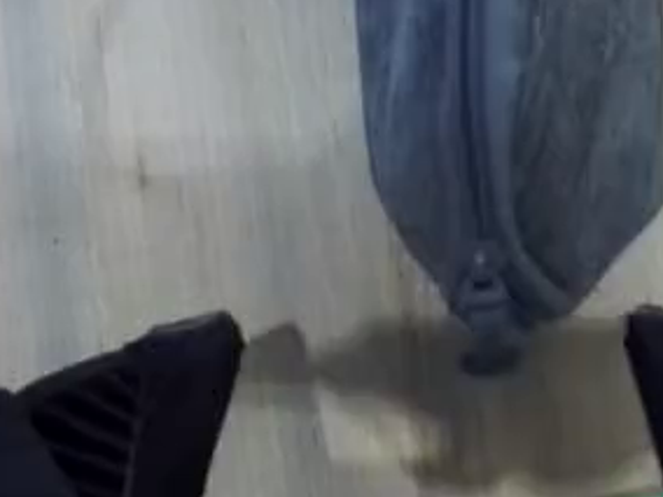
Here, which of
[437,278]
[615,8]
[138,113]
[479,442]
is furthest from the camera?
[138,113]

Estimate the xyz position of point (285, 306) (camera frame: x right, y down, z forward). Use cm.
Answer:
(-1.3, 1.8, 26.4)

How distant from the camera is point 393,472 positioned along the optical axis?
0.843 ft

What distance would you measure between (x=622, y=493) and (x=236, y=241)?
0.14 meters

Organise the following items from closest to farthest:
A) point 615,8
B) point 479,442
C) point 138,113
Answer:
point 615,8 → point 479,442 → point 138,113

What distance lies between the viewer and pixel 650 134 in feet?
0.69

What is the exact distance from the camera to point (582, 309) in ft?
0.81

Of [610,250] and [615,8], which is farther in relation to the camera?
[610,250]

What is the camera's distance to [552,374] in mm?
249

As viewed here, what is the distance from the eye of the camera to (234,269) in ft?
0.88

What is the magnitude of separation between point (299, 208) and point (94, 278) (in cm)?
6.8

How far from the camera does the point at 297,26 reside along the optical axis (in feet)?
0.87

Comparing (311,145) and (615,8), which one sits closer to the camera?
(615,8)

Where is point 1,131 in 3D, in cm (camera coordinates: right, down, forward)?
(-10.2, -3.6, 28.2)

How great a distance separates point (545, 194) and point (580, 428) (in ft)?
0.33

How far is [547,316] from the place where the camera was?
0.20m

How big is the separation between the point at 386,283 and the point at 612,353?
71mm

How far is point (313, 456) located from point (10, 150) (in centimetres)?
13.5

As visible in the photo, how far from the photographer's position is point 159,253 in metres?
0.27

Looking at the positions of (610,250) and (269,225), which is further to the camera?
(269,225)

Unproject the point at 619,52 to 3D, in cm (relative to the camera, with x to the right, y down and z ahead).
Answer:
(6.4, -4.4, 18.6)

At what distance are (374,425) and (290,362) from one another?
3.2cm

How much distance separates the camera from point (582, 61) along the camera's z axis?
0.18 metres
